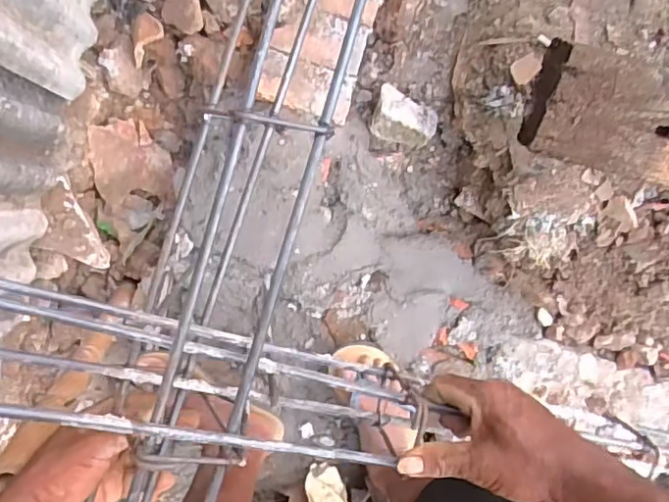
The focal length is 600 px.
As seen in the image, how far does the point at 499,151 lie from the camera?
3.223 feet

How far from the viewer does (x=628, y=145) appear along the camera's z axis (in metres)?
0.627

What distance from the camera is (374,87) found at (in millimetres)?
1104

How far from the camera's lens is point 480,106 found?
1.002 meters

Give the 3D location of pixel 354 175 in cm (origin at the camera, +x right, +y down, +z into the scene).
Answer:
(3.6, -13.8, 108.2)

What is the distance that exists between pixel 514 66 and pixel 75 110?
741mm

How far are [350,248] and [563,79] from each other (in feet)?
1.732

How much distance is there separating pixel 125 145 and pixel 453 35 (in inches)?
24.79

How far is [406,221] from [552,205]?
0.862ft

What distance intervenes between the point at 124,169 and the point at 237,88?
0.866ft

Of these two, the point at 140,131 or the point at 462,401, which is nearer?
the point at 462,401

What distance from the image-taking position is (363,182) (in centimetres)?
108.8

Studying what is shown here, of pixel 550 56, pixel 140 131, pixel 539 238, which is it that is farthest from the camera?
pixel 140 131

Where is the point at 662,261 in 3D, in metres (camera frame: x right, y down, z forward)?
(0.562, 0.018, 1.025)

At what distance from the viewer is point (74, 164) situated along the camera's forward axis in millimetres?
1022

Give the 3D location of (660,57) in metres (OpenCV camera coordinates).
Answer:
(0.495, -0.294, 0.908)

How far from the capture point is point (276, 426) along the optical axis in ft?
3.341

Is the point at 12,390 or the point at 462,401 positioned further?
the point at 12,390

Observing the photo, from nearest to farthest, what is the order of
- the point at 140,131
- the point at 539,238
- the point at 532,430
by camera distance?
1. the point at 532,430
2. the point at 539,238
3. the point at 140,131

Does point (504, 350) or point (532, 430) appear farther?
point (504, 350)

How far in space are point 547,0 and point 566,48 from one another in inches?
18.24

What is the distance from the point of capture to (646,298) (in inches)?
41.33

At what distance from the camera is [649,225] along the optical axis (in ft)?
3.324
